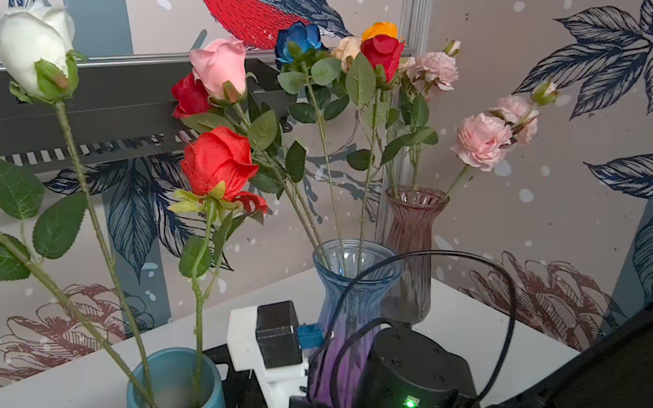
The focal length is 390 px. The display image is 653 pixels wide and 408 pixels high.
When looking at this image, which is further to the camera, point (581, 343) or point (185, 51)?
point (581, 343)

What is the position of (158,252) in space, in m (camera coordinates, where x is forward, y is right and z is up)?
(0.646, -0.295, -0.079)

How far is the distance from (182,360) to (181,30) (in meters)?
0.48

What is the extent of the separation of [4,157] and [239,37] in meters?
0.42

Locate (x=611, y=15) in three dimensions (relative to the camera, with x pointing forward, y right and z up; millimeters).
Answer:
(680, 383, 245)

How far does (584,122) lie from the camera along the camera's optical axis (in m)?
0.73

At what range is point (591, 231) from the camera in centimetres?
75.3

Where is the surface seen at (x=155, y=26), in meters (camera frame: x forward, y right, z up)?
(0.556, -0.253, 0.248)

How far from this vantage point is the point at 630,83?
679mm

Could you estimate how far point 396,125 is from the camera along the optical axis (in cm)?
76.3

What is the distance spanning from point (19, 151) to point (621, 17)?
0.79 meters

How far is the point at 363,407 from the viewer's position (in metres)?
0.29

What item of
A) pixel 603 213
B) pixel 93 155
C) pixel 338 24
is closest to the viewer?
pixel 93 155

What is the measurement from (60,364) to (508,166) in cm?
84.8

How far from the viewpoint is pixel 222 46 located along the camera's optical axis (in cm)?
36.9

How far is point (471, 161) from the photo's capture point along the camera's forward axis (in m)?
0.62

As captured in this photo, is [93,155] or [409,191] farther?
[409,191]

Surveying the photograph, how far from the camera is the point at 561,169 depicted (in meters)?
0.76

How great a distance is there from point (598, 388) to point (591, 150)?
21.74 inches

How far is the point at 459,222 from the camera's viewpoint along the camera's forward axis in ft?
3.00

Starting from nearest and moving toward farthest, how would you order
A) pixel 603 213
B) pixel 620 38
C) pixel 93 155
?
pixel 93 155, pixel 620 38, pixel 603 213

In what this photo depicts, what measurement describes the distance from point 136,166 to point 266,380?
452 millimetres

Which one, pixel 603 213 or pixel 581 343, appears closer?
pixel 603 213
